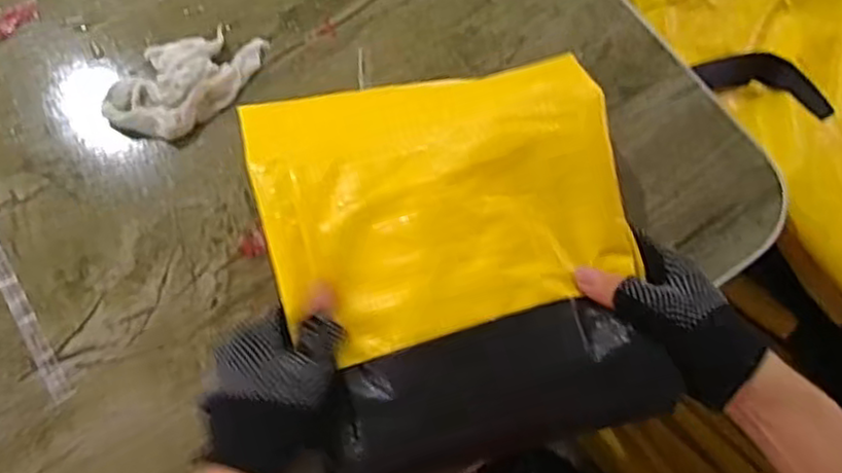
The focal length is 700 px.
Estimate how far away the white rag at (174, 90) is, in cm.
53.8
